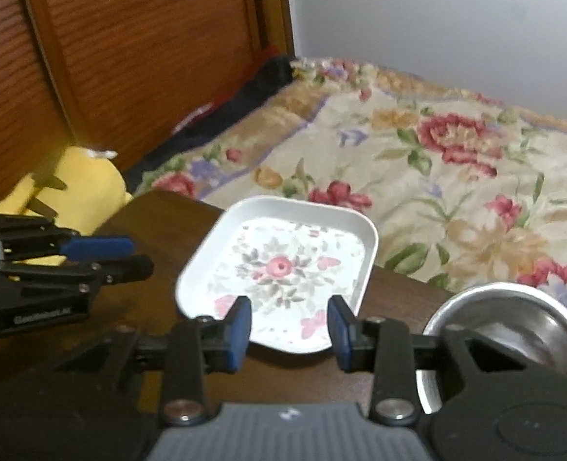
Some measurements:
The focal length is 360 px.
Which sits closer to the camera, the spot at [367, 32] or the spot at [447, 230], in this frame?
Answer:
spot at [447, 230]
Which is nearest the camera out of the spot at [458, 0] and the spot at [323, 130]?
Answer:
spot at [323, 130]
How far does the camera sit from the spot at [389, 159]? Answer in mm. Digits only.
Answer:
834
